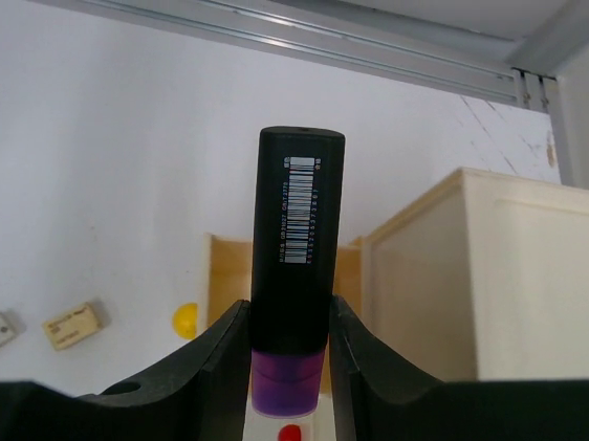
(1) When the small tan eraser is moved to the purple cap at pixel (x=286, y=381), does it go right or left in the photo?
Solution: right
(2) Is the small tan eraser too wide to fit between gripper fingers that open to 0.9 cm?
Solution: yep
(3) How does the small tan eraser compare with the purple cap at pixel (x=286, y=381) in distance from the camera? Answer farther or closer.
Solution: farther
